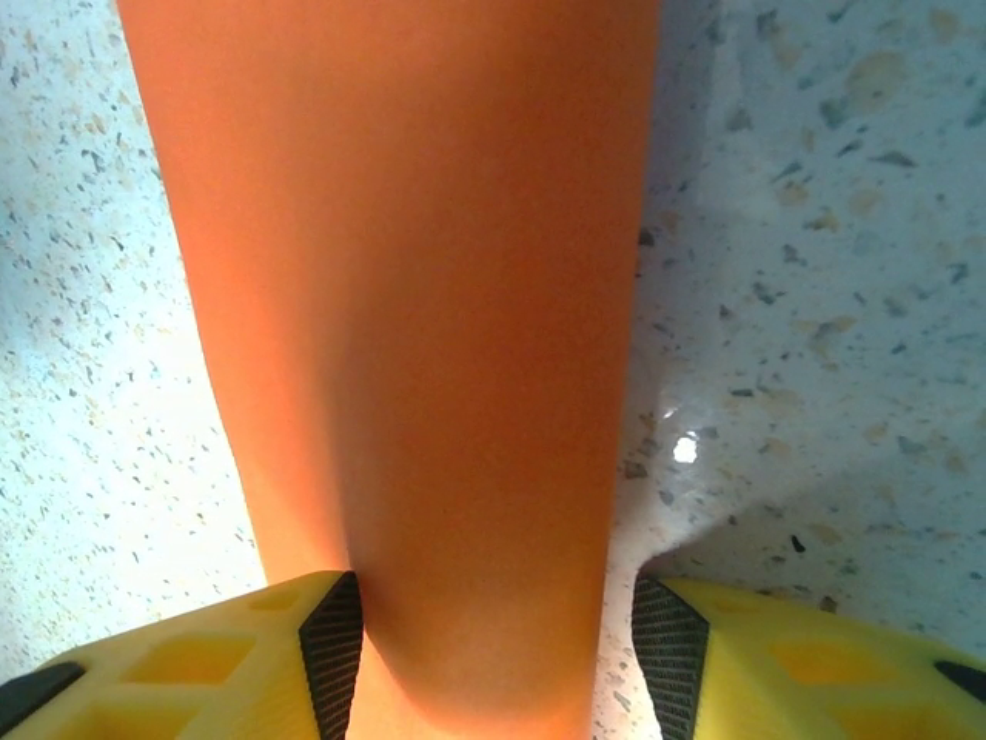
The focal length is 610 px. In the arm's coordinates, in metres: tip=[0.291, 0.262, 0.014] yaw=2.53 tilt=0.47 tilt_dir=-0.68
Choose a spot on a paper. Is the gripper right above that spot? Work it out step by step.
Paper: pixel (418, 309)
Where the gripper would land: (504, 600)
Gap right in the picture ~ -0.011 m
Gap up in the picture ~ 0.046 m
Picture right, in the arm's axes = (cos(yaw), sin(yaw)) = (cos(2.53), sin(2.53)) = (-0.819, 0.574)
Picture up, in the arm's axes = (-sin(yaw), cos(yaw)) = (-0.574, -0.819)
Move = gap right * picture right + gap up * picture up = -0.011 * (-0.819, 0.574) + 0.046 * (-0.574, -0.819) = (-0.017, -0.044) m
Target = tip + move = (0.291, 0.262) + (-0.017, -0.044) = (0.274, 0.218) m
Length of the move = sqrt((-0.017)**2 + (-0.044)**2) = 0.047 m
Lined up (within 0.02 m)? 0.047 >= 0.02, so no
